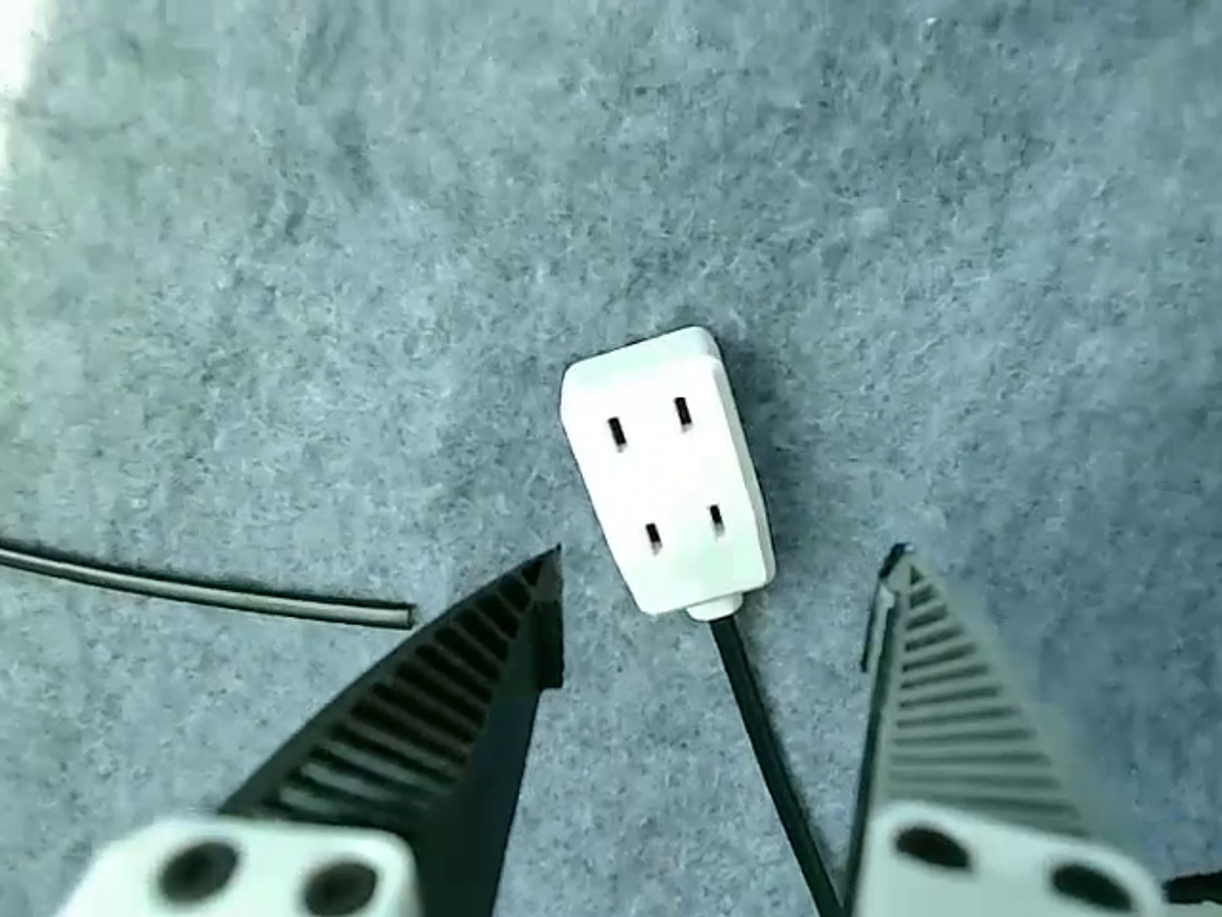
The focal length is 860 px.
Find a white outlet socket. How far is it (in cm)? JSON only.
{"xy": [667, 469], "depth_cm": 15.1}
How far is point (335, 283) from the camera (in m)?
0.167
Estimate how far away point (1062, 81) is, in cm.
14.4
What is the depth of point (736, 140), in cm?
15.1
